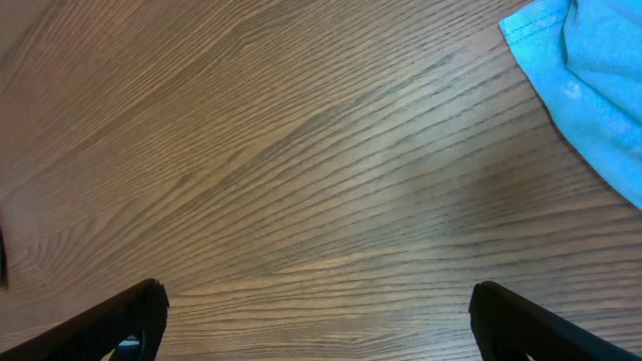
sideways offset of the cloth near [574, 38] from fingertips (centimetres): right by 14
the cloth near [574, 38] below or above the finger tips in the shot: above
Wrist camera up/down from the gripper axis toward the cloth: up
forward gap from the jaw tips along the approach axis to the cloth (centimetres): 13
